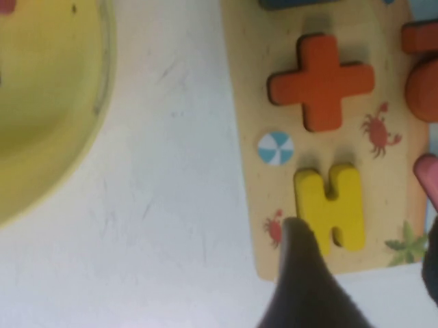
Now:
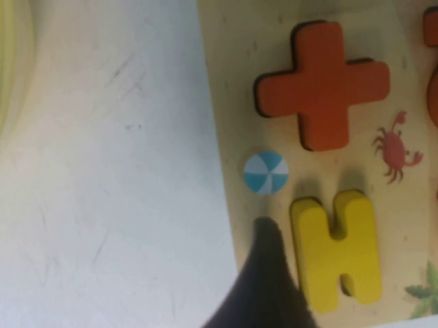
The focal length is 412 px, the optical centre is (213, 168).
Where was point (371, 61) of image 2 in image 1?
[360, 63]
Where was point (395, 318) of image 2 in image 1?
[377, 265]
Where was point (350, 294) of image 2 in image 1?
[340, 244]
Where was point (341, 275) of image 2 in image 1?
[333, 228]
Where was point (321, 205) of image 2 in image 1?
[319, 174]
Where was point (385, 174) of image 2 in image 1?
[371, 151]
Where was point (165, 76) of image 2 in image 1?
[201, 73]
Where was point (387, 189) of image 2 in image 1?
[371, 163]
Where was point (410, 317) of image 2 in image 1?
[388, 265]
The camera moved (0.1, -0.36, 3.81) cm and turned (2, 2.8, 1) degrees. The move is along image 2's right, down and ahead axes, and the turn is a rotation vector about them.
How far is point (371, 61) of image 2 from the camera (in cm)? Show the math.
In image 1: (360, 63)
Lens distortion: small
Without the rotation = (360, 63) rotated by (-2, -2.8, -1) degrees = (335, 77)
Shift in x = 335 - 371 = -36 px
Pixels from centre = 335 - 213 = 122 px
Depth = (focal length * move right - pixels from centre * move ahead) / shift = (412 * 0.1 - 122 * 3.81) / (-36) = (41.2 - 464.82) / (-36) = -423.62 / (-36) = 11.8 cm
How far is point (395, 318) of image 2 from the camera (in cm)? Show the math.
In image 1: (377, 265)
Lens distortion: small
Without the rotation = (377, 265) rotated by (-2, -2.8, -1) degrees = (357, 276)
Shift in y = 276 - 318 = -42 px
Pixels from centre = 276 - 168 = 108 px
Depth = (focal length * move down - pixels from centre * move ahead) / shift = (412 * (-0.36) - 108 * 3.81) / (-42) = (-148.32 - 411.48) / (-42) = -559.8 / (-42) = 13.3 cm
